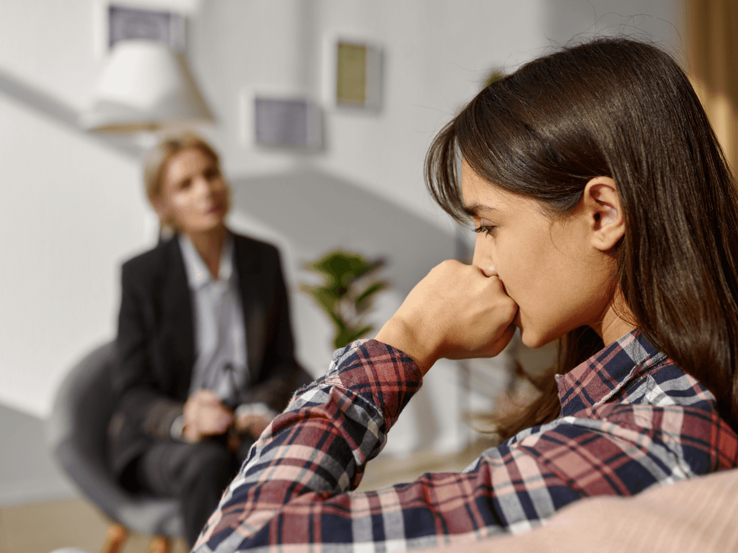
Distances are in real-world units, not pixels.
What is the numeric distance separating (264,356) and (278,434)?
1576 mm

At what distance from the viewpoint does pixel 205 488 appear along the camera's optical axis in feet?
5.46

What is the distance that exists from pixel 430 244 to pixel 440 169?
2.65 metres

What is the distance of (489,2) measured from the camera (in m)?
3.54

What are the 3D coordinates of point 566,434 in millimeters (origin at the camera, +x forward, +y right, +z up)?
(563, 176, -142)

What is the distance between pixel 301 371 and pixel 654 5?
351 cm

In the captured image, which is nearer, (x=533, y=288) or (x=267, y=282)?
(x=533, y=288)

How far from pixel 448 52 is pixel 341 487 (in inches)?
128

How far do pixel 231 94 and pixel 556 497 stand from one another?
111 inches

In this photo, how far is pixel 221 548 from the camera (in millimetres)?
509

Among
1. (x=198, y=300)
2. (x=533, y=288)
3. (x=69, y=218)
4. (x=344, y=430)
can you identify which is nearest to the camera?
(x=344, y=430)

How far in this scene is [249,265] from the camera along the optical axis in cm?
217

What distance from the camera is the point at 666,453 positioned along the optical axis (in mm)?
539

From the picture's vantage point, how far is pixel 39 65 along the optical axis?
2588 millimetres

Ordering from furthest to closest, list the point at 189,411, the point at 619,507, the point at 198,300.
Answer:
the point at 198,300, the point at 189,411, the point at 619,507

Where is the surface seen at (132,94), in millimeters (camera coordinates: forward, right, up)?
(2104, -809, 623)

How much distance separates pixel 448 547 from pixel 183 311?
1692mm

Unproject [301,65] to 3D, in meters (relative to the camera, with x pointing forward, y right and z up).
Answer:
(3.13, -0.34, 1.06)

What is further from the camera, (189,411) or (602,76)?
(189,411)

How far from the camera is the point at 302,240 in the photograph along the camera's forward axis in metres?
3.18

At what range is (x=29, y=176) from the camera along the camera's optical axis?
8.49 ft

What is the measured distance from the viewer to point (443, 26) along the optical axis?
11.3 feet

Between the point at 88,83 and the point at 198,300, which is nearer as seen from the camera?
the point at 198,300
